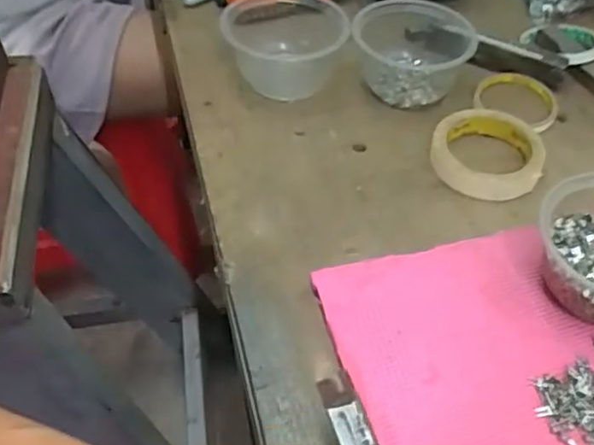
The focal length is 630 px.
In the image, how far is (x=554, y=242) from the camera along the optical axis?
1.410ft

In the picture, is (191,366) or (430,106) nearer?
(430,106)

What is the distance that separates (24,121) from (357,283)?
1.249 feet

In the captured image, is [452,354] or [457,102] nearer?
[452,354]

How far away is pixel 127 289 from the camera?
105.4 centimetres

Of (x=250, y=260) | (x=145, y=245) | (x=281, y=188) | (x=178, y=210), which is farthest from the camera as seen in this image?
(x=178, y=210)

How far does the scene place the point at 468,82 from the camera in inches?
24.47

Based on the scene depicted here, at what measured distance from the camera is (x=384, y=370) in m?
0.413

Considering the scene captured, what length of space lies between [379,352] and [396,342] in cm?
1.3

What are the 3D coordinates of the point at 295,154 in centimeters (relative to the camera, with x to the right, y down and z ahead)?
(-0.1, -6.0, 56.0)

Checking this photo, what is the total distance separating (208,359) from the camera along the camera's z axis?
1.192 m

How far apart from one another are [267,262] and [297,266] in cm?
2.3

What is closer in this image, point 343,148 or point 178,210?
point 343,148

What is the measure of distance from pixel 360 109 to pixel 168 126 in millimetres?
915

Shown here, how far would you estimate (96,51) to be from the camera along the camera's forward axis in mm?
919

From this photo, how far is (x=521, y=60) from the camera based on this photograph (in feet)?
2.042

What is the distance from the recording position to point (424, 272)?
1.522ft

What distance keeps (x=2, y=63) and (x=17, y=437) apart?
466 mm

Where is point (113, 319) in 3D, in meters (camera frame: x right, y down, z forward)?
(-0.305, 0.165, 1.118)

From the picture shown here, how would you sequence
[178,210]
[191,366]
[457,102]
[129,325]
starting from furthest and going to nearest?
[178,210]
[129,325]
[191,366]
[457,102]

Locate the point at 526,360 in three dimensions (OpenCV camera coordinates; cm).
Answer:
(15.5, 9.4, 41.1)

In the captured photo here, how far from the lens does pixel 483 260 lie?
47.0 cm

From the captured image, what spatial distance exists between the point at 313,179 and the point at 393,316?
6.11 inches
